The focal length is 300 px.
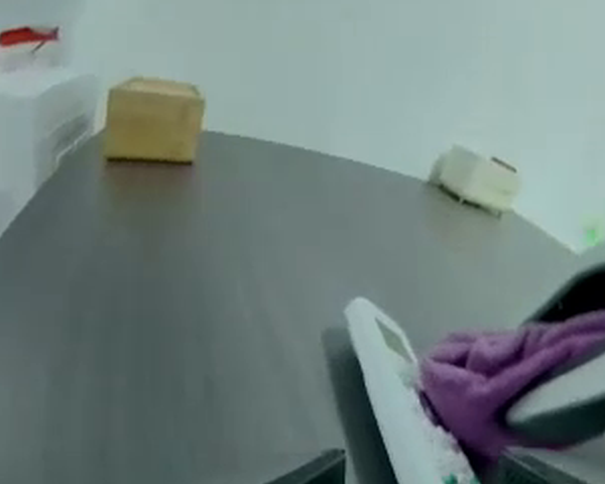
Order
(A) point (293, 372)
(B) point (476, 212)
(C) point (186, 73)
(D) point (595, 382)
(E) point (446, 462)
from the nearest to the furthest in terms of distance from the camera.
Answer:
(D) point (595, 382) < (E) point (446, 462) < (A) point (293, 372) < (C) point (186, 73) < (B) point (476, 212)

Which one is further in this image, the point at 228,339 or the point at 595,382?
the point at 228,339

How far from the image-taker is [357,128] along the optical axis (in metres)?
0.711

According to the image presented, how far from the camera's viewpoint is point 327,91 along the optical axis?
2.146 ft

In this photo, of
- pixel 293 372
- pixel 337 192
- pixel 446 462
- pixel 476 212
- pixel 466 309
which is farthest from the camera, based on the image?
pixel 476 212

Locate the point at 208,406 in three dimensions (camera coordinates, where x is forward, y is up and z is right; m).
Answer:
(0.131, -0.071, -0.047)

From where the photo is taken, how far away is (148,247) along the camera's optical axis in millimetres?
237

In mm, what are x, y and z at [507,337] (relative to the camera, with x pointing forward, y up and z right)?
(108, -41, 88)

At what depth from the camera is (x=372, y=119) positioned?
708mm

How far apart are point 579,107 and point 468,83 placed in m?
0.587

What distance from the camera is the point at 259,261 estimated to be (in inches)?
9.85

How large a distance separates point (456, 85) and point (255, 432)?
2.836 ft

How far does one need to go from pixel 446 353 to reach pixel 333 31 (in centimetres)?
67.2

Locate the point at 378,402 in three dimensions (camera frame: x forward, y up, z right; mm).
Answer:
(117, -69, 29)

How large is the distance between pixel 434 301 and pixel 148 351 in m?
0.220

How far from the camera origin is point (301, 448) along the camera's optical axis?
0.386 ft

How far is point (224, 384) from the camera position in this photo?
0.472 ft

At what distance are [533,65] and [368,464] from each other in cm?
108.6

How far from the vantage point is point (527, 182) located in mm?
934

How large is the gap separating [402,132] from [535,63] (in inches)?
19.83

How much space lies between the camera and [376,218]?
0.409 metres

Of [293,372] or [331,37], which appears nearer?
[293,372]

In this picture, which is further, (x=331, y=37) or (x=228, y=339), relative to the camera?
(x=331, y=37)
